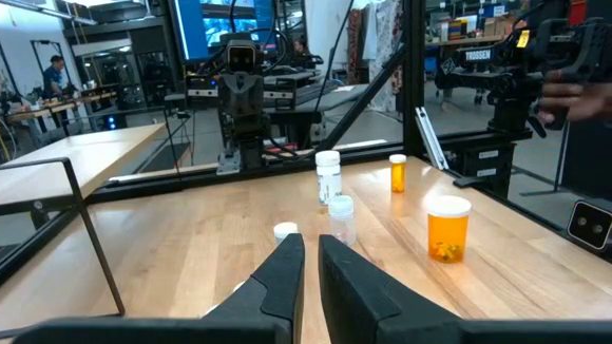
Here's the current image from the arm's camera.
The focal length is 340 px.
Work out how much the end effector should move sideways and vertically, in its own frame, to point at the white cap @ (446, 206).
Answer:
Right: 176 millimeters, down: 85 millimeters.
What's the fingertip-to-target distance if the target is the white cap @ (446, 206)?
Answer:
319 millimeters.
